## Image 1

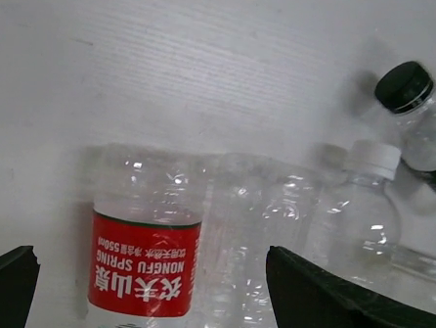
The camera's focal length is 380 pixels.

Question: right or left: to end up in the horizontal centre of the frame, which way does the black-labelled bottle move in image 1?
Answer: left

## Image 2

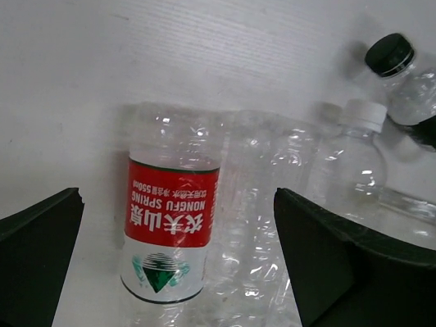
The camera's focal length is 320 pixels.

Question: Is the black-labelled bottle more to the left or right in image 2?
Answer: right

